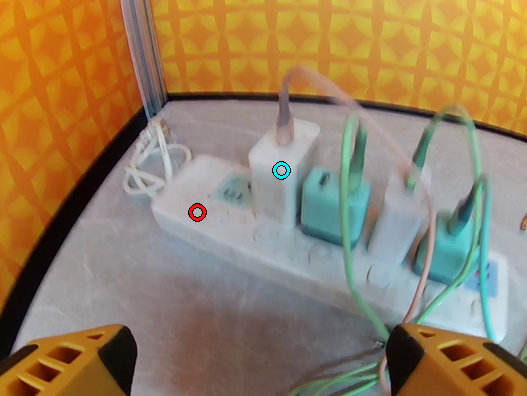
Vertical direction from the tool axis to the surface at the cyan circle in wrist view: up
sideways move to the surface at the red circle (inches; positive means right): -2
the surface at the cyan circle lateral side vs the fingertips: right
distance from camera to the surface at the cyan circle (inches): 7
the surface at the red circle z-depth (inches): 9
